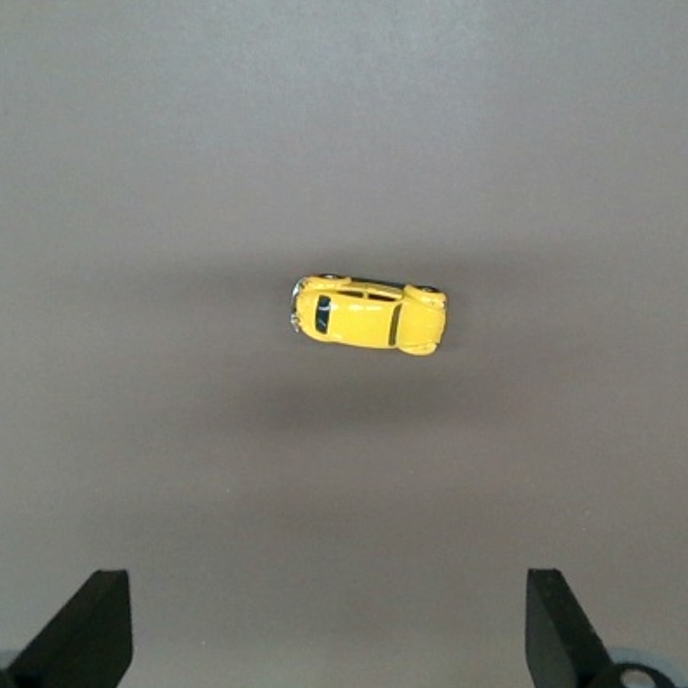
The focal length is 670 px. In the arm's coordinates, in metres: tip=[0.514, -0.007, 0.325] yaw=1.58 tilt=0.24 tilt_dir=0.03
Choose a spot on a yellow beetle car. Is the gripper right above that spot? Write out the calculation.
Yellow beetle car: at (335, 309)
Going straight down, the gripper lands at: (355, 267)
Offset right in the image: about -0.014 m
Offset up in the image: about -0.021 m
Image right, in the arm's axes = (cos(yaw), sin(yaw)) = (cos(1.58), sin(1.58)) = (-0.009, 1.000)
Image up, in the arm's axes = (-sin(yaw), cos(yaw)) = (-1.000, -0.009)
Move = offset right * image right + offset up * image up = -0.014 * (-0.009, 1.000) + (-0.021) * (-1.000, -0.009) = (0.021, -0.014) m
Target = tip + move = (0.514, -0.007) + (0.021, -0.014) = (0.535, -0.021) m
Length of the move = sqrt(0.021^2 + (-0.014)^2) = 0.025 m
Lined up (within 0.02 m)? 0.025 >= 0.02, so no
